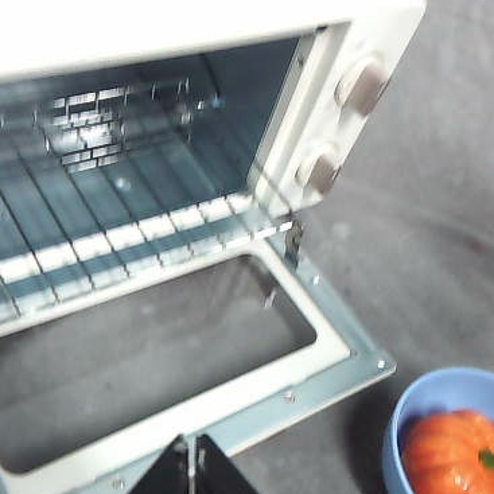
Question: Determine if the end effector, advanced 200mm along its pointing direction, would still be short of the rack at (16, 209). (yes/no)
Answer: Yes.

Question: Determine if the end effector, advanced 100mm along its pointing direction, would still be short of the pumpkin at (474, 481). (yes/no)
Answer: Yes.

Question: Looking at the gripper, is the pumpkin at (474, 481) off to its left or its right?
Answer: Right.

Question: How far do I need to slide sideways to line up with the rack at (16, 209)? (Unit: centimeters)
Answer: Left by 13.2cm.

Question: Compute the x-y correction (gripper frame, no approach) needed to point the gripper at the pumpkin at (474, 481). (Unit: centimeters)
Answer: Right by 16.6cm / down by 15.3cm.

